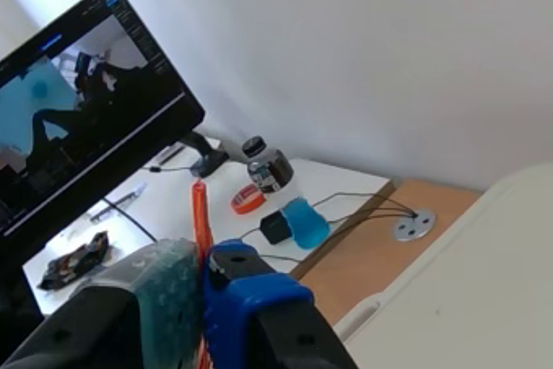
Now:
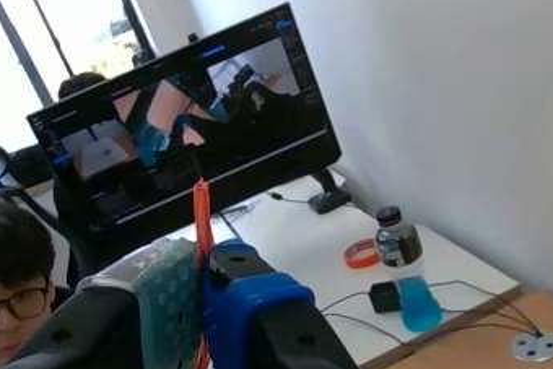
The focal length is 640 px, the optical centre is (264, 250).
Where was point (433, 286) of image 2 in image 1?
[316, 205]
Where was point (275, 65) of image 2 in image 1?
[116, 42]
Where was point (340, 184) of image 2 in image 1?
[216, 146]
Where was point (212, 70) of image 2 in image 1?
[56, 62]
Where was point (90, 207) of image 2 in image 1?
out of view
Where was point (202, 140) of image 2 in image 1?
[66, 132]
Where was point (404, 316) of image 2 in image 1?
[296, 238]
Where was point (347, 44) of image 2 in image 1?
[180, 7]
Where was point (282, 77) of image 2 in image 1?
[126, 52]
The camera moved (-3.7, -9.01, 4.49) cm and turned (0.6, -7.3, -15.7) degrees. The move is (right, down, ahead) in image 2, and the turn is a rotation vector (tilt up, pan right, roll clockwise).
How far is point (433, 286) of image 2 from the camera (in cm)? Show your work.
Same point in image 1: (316, 205)
Lens distortion: small
Corrected for the turn = (316, 205) rotated by (-0.6, 7.3, 15.7) degrees = (408, 238)
Shift in y = 238 − 286 = -48 px
Pixels from centre = 238 − 250 = -12 px
Depth = (focal length × move down − pixels from centre × move ahead) ÷ shift = (640 × (-9.01) − (-12) × 4.49) ÷ (-48) = (-5766.4 − (-53.88)) ÷ (-48) = -5712.52 ÷ (-48) = 119.0 cm
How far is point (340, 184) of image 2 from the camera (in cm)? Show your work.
Same point in image 1: (216, 146)
Lens distortion: small
Corrected for the turn = (216, 146) rotated by (-0.6, 7.3, 15.7) degrees = (326, 155)
Shift in y = 155 − 184 = -29 px
Pixels from centre = 155 − 250 = -95 px
Depth = (focal length × move down − pixels from centre × move ahead) ÷ shift = (640 × (-9.01) − (-95) × 4.49) ÷ (-29) = (-5766.4 − (-426.55)) ÷ (-29) = -5339.85 ÷ (-29) = 184.1 cm
